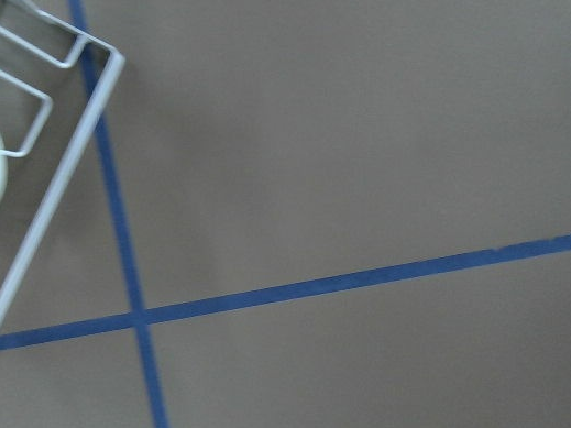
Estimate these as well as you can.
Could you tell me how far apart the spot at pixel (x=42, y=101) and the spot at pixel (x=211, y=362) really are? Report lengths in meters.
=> 0.208 m
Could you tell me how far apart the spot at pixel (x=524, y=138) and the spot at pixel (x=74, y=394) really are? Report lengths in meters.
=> 0.334 m
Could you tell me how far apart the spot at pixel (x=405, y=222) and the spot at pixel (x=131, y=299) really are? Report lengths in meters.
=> 0.185 m
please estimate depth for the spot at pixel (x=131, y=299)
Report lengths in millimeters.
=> 333 mm
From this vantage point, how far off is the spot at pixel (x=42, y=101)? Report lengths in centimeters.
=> 33.8 cm
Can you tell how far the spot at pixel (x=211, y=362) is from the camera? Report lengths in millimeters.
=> 329 mm
